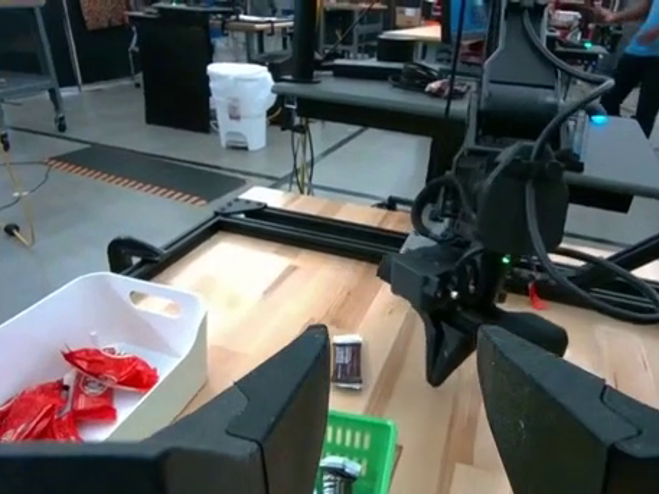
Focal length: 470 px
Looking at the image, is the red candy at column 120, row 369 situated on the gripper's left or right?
Left, I think.

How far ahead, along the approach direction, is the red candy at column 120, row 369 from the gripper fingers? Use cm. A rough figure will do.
That'd be 25 cm.

